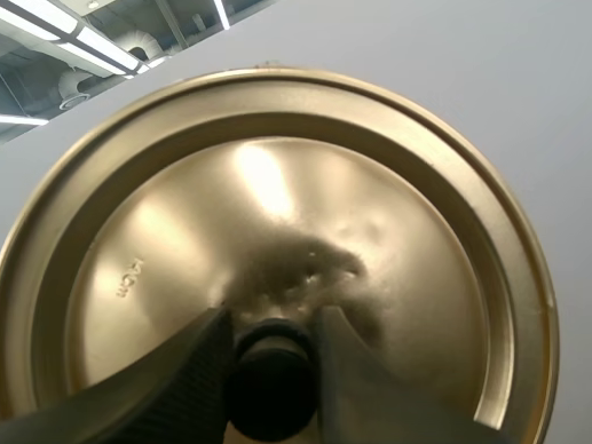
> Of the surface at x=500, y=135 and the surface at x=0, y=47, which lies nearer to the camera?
the surface at x=500, y=135
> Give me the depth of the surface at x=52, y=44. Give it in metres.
3.09 m
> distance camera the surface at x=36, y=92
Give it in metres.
3.53 m
